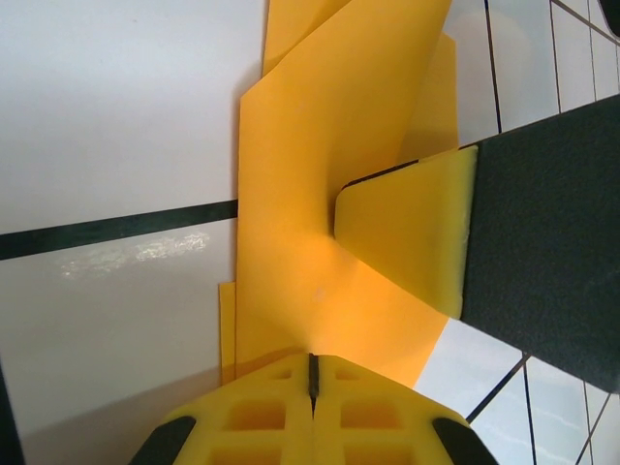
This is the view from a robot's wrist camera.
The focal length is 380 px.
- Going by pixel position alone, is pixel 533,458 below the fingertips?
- yep
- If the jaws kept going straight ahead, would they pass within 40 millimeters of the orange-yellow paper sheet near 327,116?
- nope
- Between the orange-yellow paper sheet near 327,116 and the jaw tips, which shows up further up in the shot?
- the orange-yellow paper sheet near 327,116
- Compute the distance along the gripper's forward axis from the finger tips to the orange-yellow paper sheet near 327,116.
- 37 millimeters
